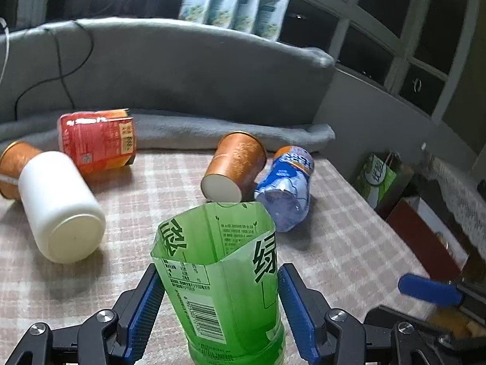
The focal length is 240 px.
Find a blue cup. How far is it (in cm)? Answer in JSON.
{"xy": [286, 188], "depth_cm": 24.7}
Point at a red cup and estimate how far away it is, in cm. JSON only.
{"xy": [96, 145], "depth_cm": 24.7}
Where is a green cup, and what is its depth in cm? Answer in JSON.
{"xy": [223, 291], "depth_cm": 9.1}
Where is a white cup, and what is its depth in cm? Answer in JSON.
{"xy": [59, 208], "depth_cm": 15.6}
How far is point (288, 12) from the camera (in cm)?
92.7
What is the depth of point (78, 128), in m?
0.230
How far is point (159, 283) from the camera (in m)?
0.108
